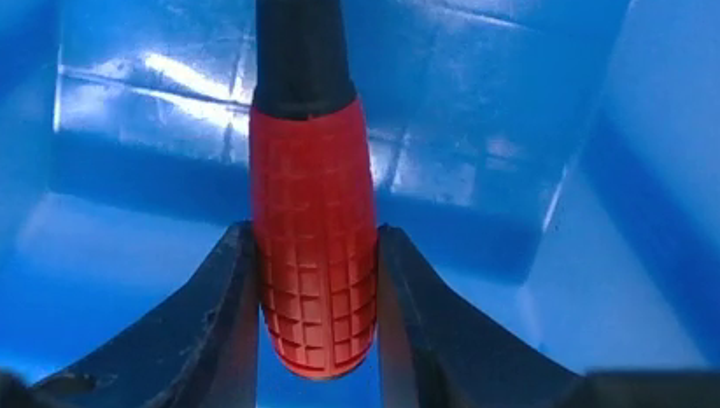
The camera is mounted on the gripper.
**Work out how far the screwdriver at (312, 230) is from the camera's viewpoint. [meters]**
0.127 meters

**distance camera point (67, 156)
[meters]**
0.181 meters

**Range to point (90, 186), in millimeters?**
184 millimeters

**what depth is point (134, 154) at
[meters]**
0.181 meters

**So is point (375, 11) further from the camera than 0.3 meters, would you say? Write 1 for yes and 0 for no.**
0

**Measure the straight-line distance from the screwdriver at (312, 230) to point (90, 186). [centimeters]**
8.3 centimeters

